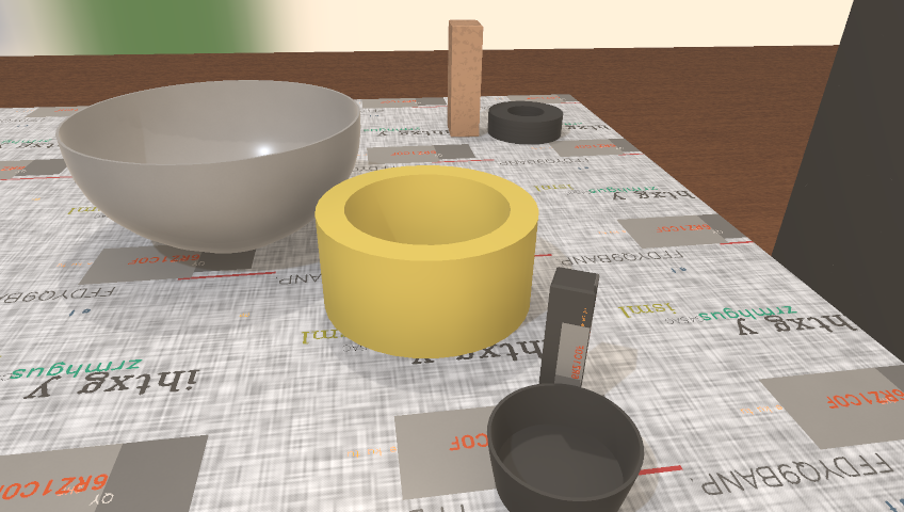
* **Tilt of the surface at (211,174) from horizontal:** 89°
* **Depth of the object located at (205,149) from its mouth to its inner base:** 6.1 centimetres
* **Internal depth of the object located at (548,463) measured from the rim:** 1.6 centimetres
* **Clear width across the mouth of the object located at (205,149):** 14.9 centimetres
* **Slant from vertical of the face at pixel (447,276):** 0°
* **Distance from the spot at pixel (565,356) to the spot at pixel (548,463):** 3.7 centimetres
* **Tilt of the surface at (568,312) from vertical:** 0°
